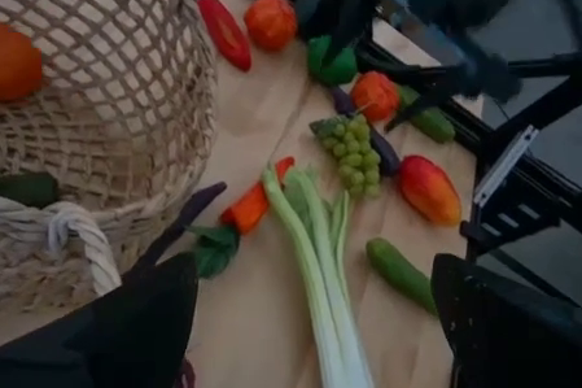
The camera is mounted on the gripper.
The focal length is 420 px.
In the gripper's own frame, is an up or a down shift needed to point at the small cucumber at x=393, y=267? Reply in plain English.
In gripper coordinates, pointing straight at the small cucumber at x=393, y=267 requires the gripper to move down.
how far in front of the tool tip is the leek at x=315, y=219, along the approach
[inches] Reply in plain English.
The leek at x=315, y=219 lies ahead of the gripper tips, along the gripper axis, by 13.7 inches.
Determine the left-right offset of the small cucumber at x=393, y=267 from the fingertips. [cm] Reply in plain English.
The horizontal offset in the image from the tool tip to the small cucumber at x=393, y=267 is 12.5 centimeters right.
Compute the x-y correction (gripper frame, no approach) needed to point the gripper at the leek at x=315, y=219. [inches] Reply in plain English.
The sideways and vertical offset from the gripper's axis to the leek at x=315, y=219 is 1.0 inches right and 5.0 inches down.
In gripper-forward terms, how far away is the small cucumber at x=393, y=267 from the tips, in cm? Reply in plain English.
Ignoring sideways offset, the small cucumber at x=393, y=267 is ahead of the fingertips along the tool axis by 36.4 centimeters.
